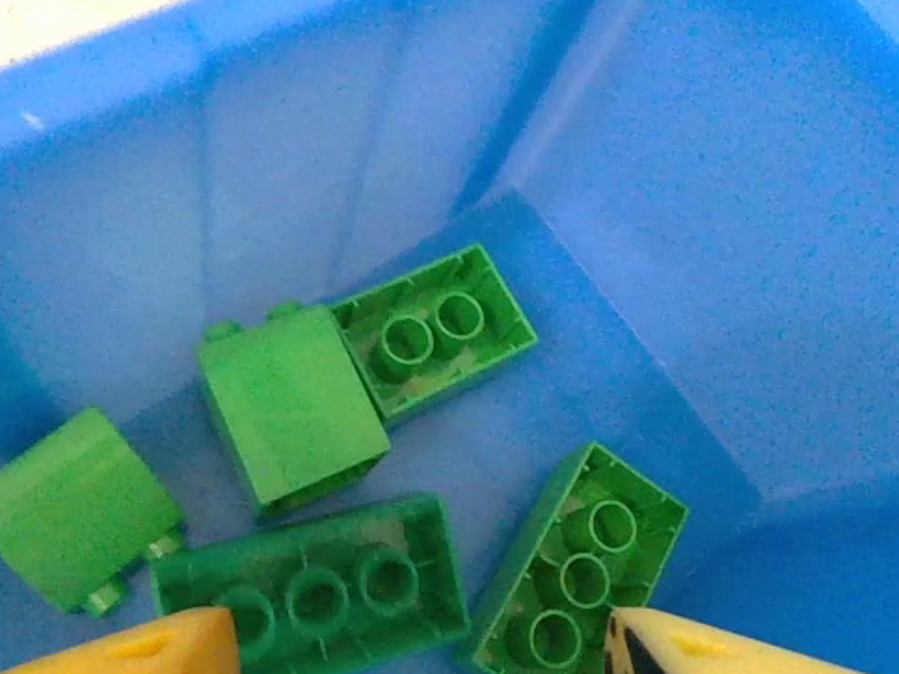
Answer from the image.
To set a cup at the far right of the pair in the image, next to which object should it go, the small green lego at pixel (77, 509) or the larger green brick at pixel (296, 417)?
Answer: the larger green brick
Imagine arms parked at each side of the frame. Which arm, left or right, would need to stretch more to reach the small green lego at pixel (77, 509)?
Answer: right
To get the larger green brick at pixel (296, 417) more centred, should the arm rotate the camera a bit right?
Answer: no
